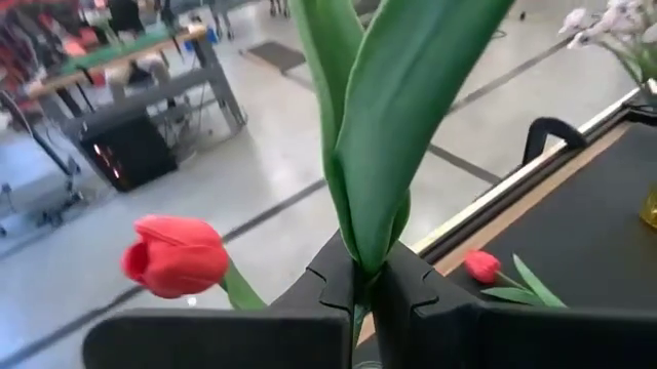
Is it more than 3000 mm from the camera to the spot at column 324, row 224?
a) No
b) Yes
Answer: a)
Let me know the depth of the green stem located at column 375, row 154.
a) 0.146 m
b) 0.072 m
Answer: b)
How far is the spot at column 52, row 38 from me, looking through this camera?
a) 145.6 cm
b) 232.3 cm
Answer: b)
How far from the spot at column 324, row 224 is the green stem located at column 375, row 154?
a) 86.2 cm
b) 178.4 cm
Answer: b)
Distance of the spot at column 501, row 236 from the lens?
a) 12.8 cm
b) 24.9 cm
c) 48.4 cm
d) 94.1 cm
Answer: c)
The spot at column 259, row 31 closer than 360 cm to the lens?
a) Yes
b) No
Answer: b)
